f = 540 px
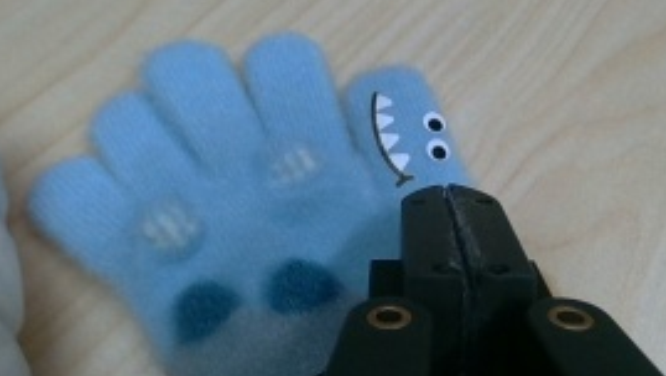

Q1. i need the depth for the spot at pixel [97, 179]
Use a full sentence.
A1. The camera is separated from the spot at pixel [97, 179] by 129 mm.

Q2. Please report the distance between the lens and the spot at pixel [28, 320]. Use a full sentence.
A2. The camera sees the spot at pixel [28, 320] at a depth of 118 mm.

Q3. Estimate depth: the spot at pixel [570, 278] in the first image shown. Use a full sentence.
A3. The z-distance from the camera to the spot at pixel [570, 278] in the first image shown is 113 mm.

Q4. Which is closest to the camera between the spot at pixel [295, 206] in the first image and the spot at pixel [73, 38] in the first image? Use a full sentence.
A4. In the comparison between the spot at pixel [295, 206] in the first image and the spot at pixel [73, 38] in the first image, the closer to the camera is the spot at pixel [295, 206] in the first image.

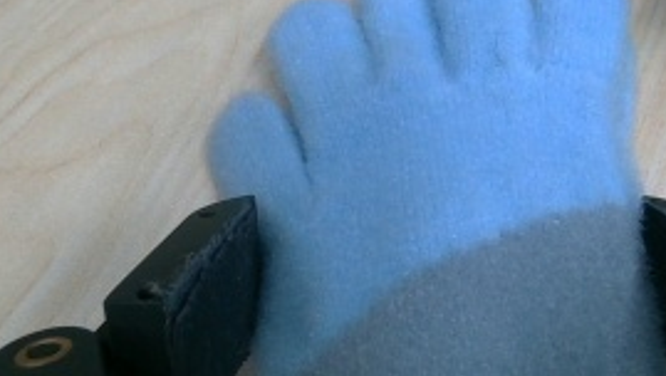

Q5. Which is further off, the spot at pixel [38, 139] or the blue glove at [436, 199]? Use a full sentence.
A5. Between the spot at pixel [38, 139] and the blue glove at [436, 199], the greater distance from the camera belongs to the spot at pixel [38, 139].

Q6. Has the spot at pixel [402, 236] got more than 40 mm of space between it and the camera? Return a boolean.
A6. True

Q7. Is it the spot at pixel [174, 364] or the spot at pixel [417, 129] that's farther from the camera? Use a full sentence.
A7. Out of the spot at pixel [174, 364] and the spot at pixel [417, 129], the one further from the camera is the spot at pixel [417, 129].

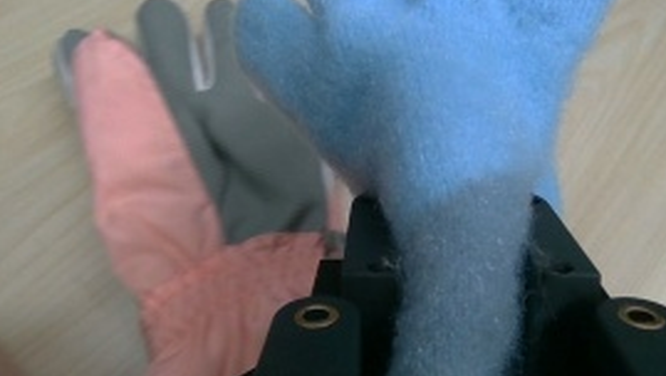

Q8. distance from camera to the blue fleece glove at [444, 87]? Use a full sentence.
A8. In this image, the depth of the blue fleece glove at [444, 87] is roughly 91 mm.

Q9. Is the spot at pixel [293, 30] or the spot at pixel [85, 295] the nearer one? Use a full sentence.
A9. Of the spot at pixel [293, 30] and the spot at pixel [85, 295], the one in front from the camera's view is the spot at pixel [293, 30].

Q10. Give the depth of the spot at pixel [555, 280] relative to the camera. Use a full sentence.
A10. From the viewpoint of this photo, the spot at pixel [555, 280] is 73 mm away.

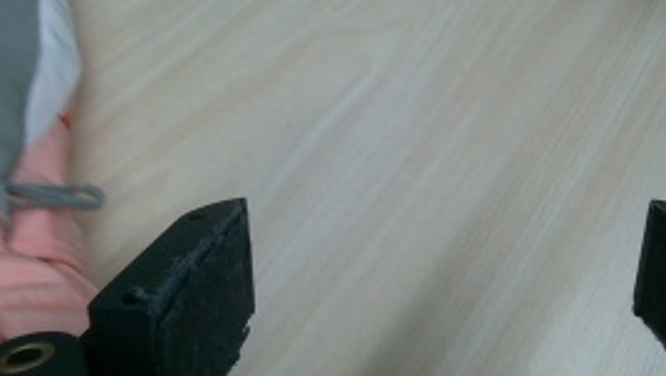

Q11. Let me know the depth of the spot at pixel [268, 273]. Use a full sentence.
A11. The camera sees the spot at pixel [268, 273] at a depth of 174 mm.

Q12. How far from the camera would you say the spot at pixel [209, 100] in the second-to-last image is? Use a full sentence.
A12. The z-distance from the camera to the spot at pixel [209, 100] in the second-to-last image is 240 mm.

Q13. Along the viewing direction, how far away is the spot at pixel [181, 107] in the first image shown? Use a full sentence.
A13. The spot at pixel [181, 107] in the first image shown is at a depth of 134 mm.

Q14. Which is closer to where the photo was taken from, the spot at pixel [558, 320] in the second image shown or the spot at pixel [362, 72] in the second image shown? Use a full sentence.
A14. In the comparison between the spot at pixel [558, 320] in the second image shown and the spot at pixel [362, 72] in the second image shown, the closer to the camera is the spot at pixel [558, 320] in the second image shown.

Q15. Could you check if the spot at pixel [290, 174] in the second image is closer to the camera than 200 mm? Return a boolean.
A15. True

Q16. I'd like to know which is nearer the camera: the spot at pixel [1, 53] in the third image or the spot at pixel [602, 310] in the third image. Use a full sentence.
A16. For the spot at pixel [1, 53] in the third image versus the spot at pixel [602, 310] in the third image, closer to the camera is the spot at pixel [602, 310] in the third image.

